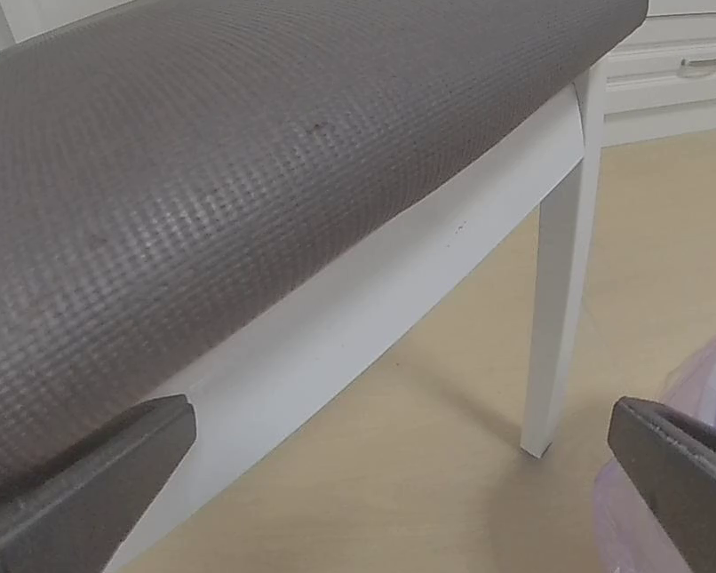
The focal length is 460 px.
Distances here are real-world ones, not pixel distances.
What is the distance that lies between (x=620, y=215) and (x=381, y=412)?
482 millimetres

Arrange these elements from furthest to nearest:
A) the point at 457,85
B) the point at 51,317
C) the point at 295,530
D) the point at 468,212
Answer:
the point at 295,530
the point at 468,212
the point at 457,85
the point at 51,317

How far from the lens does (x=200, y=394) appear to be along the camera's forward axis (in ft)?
0.341

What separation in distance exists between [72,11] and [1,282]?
723 mm

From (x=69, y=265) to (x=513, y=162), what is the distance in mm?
148

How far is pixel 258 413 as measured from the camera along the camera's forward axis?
118 mm

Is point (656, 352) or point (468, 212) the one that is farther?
point (656, 352)

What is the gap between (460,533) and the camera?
417mm

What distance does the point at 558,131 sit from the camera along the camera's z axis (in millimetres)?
181

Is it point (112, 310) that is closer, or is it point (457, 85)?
point (112, 310)

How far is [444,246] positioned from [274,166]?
7.6 cm

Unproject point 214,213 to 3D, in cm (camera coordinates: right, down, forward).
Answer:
(-2.5, -1.2, 7.7)

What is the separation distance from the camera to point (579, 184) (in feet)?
0.756

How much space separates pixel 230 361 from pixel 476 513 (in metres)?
0.404

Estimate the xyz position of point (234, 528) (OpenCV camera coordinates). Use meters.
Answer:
(-0.127, 0.250, 0.456)

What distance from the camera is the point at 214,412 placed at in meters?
0.108

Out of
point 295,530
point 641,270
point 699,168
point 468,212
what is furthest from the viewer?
point 699,168

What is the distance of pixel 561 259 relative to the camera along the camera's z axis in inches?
10.89

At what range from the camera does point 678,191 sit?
66.7cm

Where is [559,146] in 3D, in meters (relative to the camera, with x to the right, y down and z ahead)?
(0.090, -0.060, 0.187)

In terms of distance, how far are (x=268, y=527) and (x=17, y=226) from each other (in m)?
0.451

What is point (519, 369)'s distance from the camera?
1.731 ft

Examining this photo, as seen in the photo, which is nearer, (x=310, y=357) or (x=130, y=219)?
(x=130, y=219)
